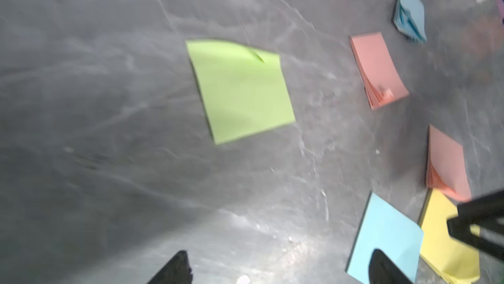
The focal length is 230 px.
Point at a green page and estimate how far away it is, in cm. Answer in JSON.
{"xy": [248, 107], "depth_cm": 19.0}
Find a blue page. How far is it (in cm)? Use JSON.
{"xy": [388, 233], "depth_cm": 23.9}
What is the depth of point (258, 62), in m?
0.200
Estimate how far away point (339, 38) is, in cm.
25.1
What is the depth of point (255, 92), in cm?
19.4
